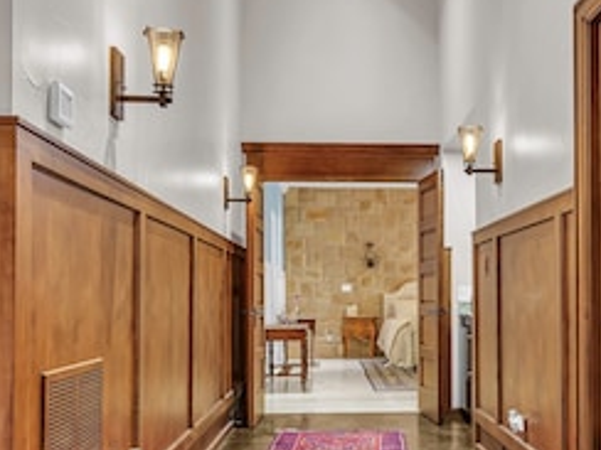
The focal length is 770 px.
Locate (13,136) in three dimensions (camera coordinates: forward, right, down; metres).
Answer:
(1.92, -0.66, -0.20)

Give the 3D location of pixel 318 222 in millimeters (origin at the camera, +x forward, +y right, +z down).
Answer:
(11833, 314, -20)

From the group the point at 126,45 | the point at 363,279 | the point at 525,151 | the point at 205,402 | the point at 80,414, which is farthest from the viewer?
the point at 363,279

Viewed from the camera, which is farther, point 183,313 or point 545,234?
point 183,313

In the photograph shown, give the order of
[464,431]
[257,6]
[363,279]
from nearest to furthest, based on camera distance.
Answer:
1. [464,431]
2. [257,6]
3. [363,279]

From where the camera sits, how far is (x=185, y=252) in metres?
4.10

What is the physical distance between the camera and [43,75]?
2.16m

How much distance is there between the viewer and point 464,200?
629 cm

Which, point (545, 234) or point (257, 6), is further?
point (257, 6)

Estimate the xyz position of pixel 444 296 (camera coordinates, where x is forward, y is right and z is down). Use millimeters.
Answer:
(5981, 1149, 568)

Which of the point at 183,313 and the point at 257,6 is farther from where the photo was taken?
the point at 257,6

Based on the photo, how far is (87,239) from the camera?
2.52m

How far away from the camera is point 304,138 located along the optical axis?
6.59 m

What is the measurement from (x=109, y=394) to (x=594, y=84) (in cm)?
209

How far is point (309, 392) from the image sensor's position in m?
7.76

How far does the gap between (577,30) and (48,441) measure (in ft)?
7.73

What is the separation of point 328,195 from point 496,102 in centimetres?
741

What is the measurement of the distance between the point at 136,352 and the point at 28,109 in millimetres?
1281

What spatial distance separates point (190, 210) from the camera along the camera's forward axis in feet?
14.0

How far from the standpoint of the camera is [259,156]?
6661 millimetres

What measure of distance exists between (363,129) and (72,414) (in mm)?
4649

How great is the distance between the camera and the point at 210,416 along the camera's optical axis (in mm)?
4661

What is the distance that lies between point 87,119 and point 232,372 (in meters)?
3.67
